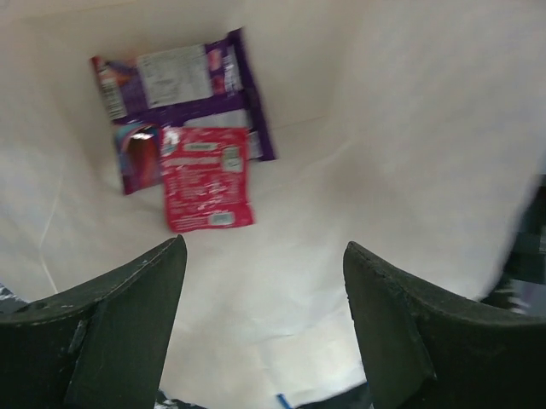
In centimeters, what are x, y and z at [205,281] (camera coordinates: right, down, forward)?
(-6.2, 7.5, 33.5)

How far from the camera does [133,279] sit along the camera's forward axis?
0.10 meters

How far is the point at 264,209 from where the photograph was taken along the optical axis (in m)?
0.35

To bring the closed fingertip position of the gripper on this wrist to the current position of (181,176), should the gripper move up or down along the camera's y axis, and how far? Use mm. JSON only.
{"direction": "up", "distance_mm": 48}

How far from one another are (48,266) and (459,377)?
1.183 feet

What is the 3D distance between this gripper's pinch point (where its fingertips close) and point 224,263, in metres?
0.20

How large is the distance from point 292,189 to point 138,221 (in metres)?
0.16

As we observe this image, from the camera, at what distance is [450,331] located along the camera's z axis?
0.06 m

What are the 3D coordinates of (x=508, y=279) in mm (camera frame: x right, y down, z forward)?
(192, 58, 262)

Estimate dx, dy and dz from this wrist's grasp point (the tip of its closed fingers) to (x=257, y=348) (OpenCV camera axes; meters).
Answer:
(-0.008, 0.119, 0.176)

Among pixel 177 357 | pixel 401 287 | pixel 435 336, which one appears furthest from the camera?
pixel 177 357

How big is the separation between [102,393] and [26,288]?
0.989ft

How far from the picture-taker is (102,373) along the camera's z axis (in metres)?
0.08

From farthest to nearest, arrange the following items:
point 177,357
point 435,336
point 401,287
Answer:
point 177,357 > point 401,287 > point 435,336

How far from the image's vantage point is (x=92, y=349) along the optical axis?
0.07m

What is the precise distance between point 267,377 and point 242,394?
0.03m

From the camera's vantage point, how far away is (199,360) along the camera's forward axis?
0.32 m

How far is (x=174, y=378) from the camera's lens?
308mm

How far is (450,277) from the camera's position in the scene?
353 millimetres

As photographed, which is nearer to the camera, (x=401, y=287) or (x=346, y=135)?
(x=401, y=287)

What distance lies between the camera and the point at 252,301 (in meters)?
0.33

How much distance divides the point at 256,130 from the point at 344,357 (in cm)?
24.4

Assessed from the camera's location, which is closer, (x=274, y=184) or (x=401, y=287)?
(x=401, y=287)

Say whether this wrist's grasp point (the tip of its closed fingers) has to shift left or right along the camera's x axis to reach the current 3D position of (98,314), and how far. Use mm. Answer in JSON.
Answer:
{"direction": "left", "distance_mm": 36}

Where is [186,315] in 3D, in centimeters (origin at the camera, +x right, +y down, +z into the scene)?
(-7.8, 10.6, 32.5)

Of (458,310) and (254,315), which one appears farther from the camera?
(254,315)

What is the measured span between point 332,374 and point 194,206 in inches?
8.37
